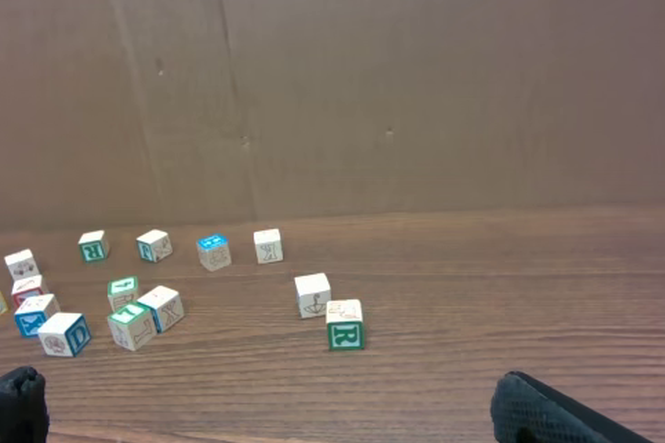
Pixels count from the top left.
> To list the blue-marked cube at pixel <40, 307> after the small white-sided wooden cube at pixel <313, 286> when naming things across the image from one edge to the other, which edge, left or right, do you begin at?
right
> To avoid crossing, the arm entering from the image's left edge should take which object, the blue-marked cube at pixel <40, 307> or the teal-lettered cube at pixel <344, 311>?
the blue-marked cube
